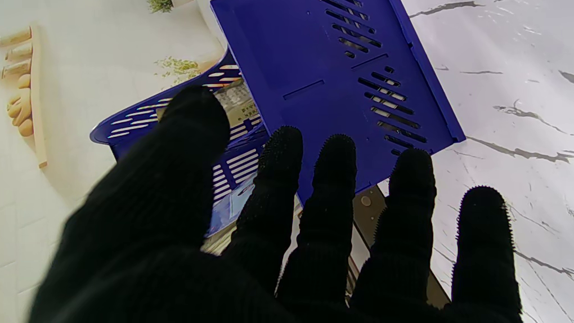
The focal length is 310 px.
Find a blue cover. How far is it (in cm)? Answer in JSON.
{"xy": [326, 49], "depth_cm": 21.4}
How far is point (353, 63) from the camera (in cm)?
21.6
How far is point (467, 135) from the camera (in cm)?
21.8
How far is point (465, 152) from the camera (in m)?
0.23
